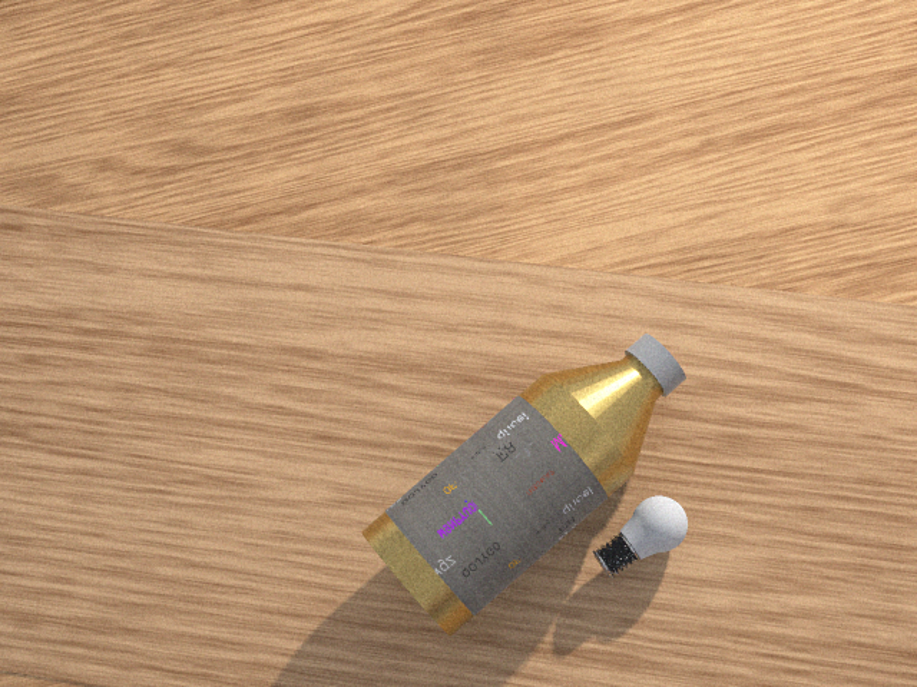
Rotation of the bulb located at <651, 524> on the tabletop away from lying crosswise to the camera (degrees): 35
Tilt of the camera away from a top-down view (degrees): 16
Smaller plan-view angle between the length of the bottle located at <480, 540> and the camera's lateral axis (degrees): 41
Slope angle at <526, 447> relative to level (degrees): 10
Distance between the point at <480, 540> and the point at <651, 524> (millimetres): 88
